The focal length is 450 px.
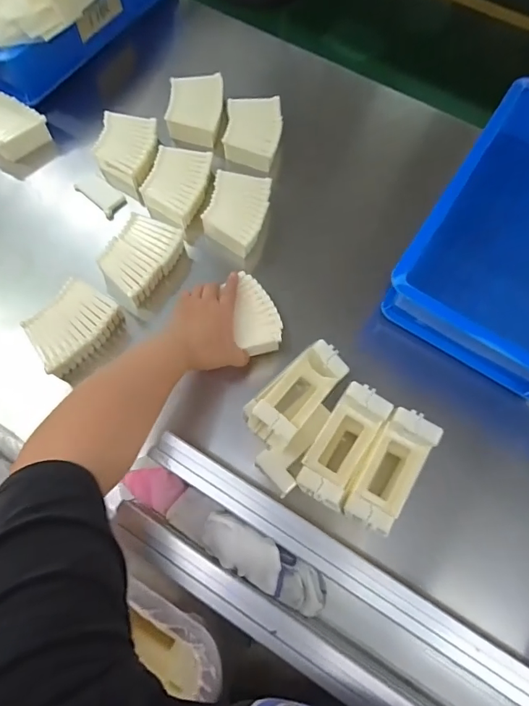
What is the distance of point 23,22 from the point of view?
2.104ft

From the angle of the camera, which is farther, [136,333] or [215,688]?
[136,333]

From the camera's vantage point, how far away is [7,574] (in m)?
0.23

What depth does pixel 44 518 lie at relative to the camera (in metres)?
0.26

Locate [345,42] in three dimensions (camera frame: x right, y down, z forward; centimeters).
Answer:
(33.6, -129.5, 188.8)

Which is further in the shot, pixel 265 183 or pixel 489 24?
pixel 489 24

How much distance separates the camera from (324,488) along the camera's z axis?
46.7 centimetres

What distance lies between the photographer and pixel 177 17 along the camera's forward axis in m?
0.90

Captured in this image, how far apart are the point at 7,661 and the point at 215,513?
224 mm

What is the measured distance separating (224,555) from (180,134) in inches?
24.07

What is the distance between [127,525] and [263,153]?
1.771ft

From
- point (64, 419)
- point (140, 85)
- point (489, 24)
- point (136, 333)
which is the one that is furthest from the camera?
point (489, 24)

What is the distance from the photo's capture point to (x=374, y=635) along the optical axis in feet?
1.58

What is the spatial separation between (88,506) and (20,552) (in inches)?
2.27

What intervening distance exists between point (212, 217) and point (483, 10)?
2.33 meters

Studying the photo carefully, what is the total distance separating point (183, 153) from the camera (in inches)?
26.08

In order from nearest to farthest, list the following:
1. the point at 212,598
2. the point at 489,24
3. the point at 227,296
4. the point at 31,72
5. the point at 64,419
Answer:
the point at 64,419 → the point at 212,598 → the point at 227,296 → the point at 31,72 → the point at 489,24

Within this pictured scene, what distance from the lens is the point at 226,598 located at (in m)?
0.40

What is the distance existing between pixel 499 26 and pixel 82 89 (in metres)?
2.15

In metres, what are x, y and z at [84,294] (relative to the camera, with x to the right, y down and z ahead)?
(-0.230, -0.075, 0.579)

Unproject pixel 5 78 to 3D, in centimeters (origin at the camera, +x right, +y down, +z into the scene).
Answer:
(-42.3, -44.8, 74.1)

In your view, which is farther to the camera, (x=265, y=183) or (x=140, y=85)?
(x=140, y=85)

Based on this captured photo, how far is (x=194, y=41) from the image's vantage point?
79.3 centimetres
